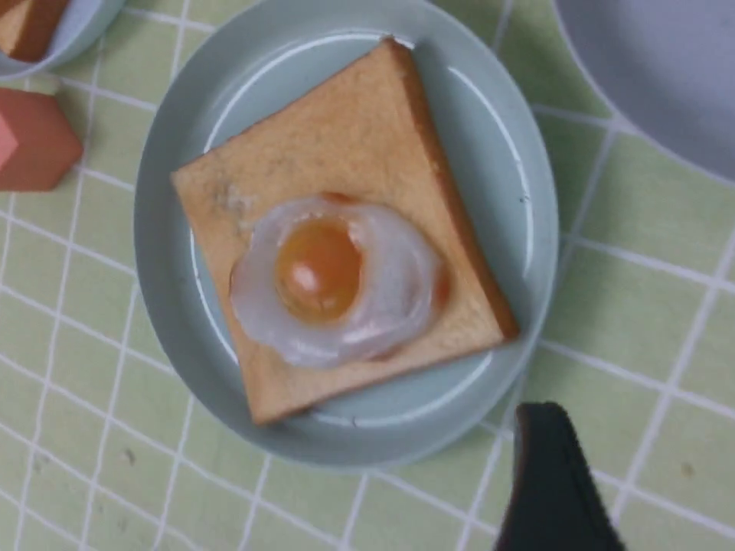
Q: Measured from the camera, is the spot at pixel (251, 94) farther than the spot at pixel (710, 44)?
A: yes
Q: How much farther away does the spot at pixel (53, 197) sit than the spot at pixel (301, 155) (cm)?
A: 10.1
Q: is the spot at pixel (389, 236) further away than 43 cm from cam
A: no
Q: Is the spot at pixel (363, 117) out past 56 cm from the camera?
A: no
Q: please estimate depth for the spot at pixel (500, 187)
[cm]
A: 24.2
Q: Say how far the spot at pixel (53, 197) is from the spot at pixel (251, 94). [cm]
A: 13.7
